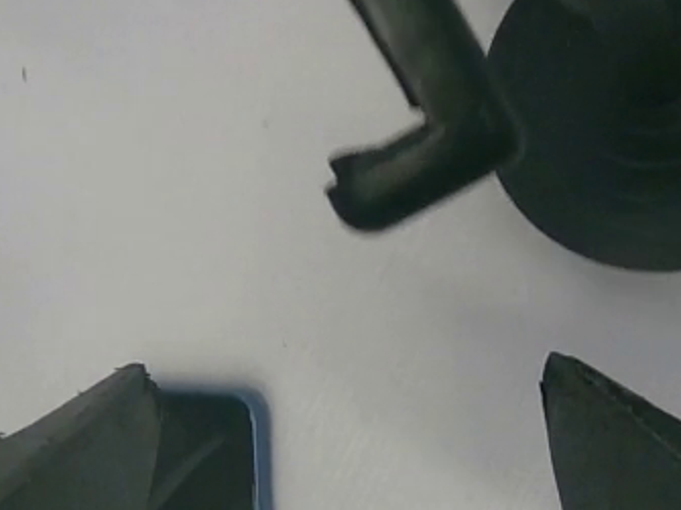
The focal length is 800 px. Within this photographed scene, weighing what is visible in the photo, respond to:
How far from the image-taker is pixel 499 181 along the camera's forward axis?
0.905 feet

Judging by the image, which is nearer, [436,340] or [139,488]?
[139,488]

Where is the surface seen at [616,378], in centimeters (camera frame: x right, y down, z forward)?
(9.0, 4.1, 25.5)

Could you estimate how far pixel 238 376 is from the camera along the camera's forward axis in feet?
1.04

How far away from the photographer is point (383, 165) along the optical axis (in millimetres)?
95

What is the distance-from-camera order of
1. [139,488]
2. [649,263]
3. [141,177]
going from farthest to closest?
[141,177], [649,263], [139,488]

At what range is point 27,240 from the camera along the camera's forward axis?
371 millimetres

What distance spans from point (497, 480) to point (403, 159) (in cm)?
20.4

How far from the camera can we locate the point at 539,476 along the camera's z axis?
26.4 centimetres

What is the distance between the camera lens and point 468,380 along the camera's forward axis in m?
0.28

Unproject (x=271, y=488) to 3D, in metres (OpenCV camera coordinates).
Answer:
(-0.027, 0.092, 0.308)

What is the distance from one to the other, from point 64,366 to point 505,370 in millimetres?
201

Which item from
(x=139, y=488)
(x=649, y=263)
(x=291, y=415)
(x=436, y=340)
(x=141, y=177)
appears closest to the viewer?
(x=139, y=488)

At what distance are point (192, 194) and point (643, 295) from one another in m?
0.18

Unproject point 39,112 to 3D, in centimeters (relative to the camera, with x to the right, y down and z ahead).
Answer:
(-13.9, -6.6, 37.1)

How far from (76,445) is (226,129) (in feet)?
0.76

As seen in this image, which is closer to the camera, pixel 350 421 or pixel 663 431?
pixel 663 431

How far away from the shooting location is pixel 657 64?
22.0cm

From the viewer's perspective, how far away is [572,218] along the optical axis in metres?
0.25

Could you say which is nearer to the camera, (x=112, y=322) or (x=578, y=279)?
(x=578, y=279)

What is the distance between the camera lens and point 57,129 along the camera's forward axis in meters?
0.37

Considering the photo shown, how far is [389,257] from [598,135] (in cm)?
8.6

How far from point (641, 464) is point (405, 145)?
1.94 inches
